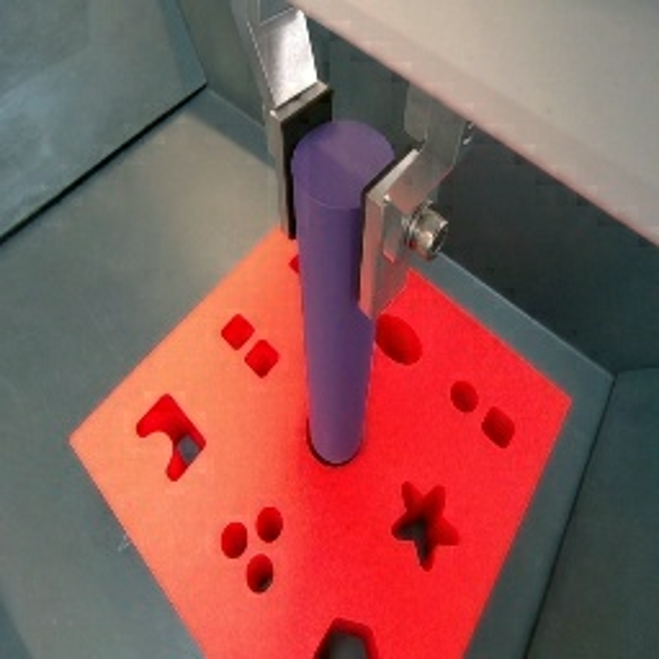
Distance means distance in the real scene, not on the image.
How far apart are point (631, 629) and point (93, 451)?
31.3 cm

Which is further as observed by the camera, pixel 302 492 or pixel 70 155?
pixel 70 155

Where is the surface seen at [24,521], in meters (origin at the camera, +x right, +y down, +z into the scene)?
(-0.205, 0.099, 0.274)

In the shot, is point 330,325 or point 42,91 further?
point 42,91

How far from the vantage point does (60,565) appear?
0.861ft

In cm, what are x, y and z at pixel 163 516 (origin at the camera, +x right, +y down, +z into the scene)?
(-9.0, 8.0, 22.8)

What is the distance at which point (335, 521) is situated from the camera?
0.748 ft

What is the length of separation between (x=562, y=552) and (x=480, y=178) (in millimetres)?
209

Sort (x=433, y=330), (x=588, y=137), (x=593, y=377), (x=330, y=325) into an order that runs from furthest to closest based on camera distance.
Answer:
(x=593, y=377) → (x=433, y=330) → (x=330, y=325) → (x=588, y=137)

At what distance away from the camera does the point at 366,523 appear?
22.8cm

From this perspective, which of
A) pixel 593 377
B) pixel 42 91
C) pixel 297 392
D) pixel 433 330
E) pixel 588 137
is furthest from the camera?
pixel 42 91

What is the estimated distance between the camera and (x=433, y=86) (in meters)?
0.075

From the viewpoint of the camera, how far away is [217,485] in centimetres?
23.6

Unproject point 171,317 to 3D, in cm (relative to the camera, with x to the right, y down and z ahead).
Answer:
(-13.1, -0.7, 34.8)

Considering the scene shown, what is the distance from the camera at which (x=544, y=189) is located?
0.932 feet

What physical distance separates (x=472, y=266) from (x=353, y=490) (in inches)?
8.27

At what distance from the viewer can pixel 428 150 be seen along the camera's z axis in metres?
0.114

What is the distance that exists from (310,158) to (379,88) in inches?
9.27

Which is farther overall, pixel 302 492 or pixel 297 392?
pixel 297 392

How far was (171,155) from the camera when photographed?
440 millimetres

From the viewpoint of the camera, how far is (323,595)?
0.211 meters

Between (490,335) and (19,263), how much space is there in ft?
1.362

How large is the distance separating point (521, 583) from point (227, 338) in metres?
0.234
